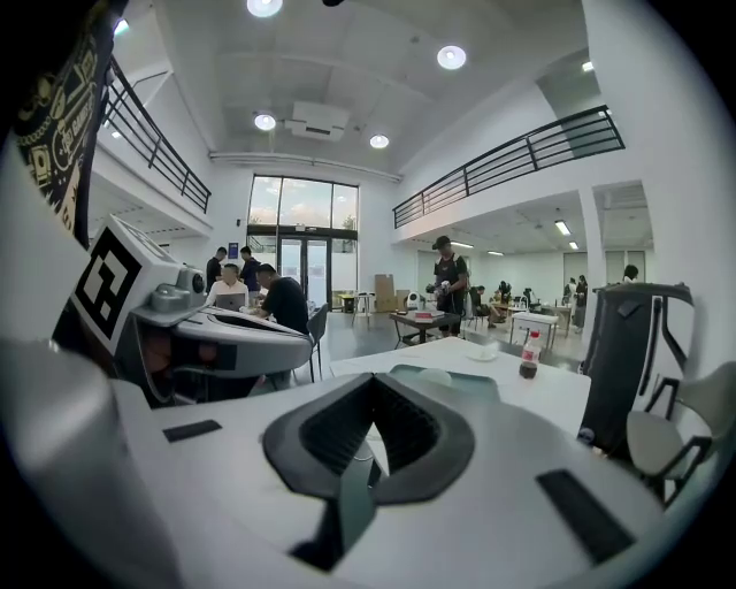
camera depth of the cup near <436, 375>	0.4 m.
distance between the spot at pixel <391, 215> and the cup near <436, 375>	6.4 m.
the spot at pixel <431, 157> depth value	4.1 m.
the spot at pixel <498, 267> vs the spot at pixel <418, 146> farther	The spot at pixel <498, 267>.
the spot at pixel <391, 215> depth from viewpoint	6.0 m.
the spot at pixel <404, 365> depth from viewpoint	0.6 m.
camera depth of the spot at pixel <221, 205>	3.9 m.
